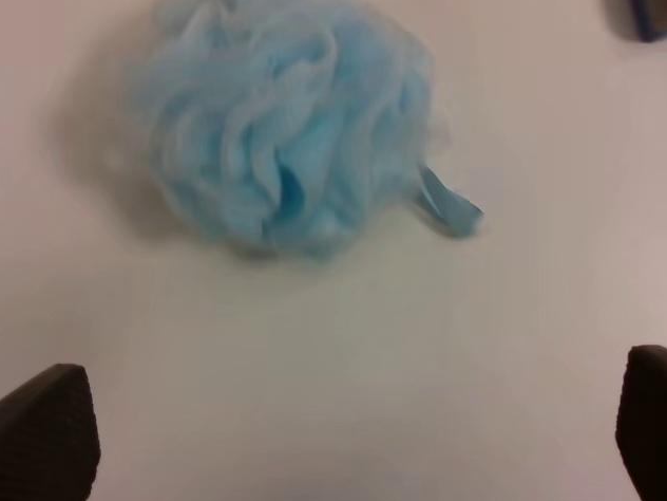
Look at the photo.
Q: Find the pouf. Give the pixel, then the depth in inches.
A: <287, 118>, 10.0 in
Q: Locate the ribbon with one point.
A: <450, 205>
